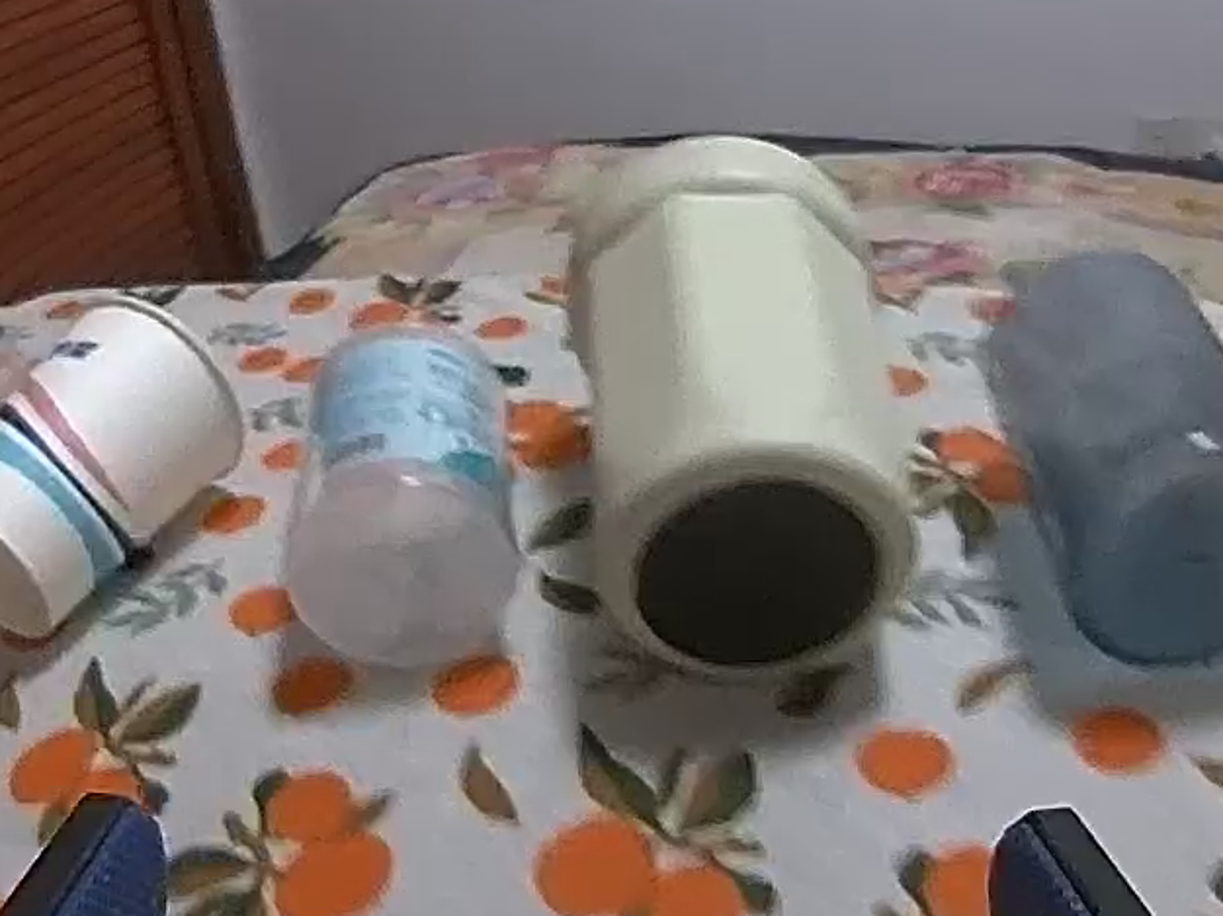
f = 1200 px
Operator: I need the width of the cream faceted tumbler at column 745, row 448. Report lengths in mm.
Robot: My estimate is 66 millimetres.
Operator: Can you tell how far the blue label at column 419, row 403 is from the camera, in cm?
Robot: 29.0 centimetres.
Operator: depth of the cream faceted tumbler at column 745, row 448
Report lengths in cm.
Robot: It's roughly 23.3 centimetres from the lens.
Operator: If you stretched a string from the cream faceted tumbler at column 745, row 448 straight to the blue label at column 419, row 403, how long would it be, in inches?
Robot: They're about 3.6 inches apart.
